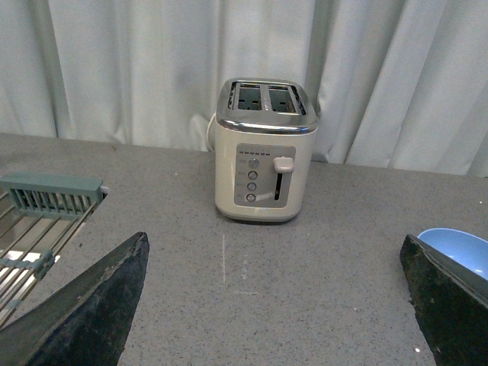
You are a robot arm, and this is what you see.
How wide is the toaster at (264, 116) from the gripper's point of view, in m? 0.141 m
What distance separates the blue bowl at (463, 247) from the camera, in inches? 17.7 in
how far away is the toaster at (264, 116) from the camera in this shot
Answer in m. 0.430 m
